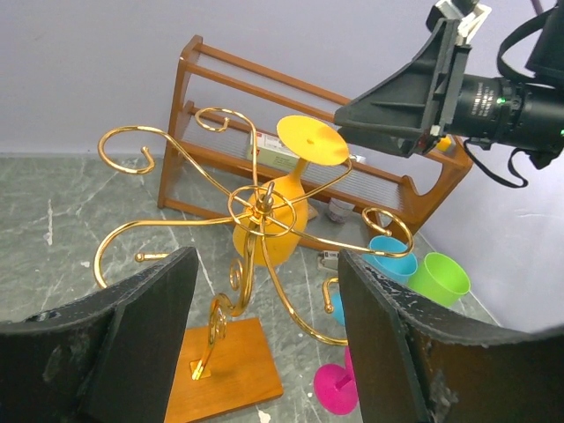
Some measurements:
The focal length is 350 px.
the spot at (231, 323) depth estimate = 0.526 m
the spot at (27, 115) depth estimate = 0.621 m
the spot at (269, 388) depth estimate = 0.476 m
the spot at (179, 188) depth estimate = 0.727 m
